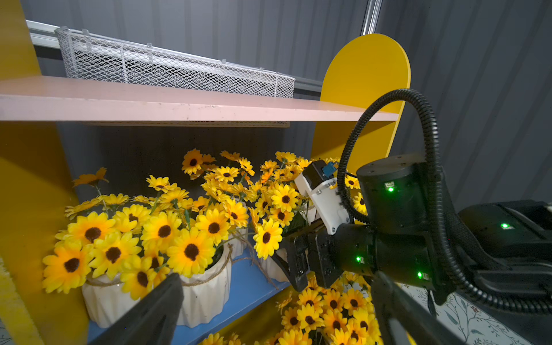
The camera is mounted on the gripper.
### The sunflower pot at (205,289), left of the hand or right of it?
Left

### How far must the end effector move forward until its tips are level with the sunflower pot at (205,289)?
89 millimetres

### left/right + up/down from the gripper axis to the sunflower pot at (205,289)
86 millimetres left, then 139 millimetres down

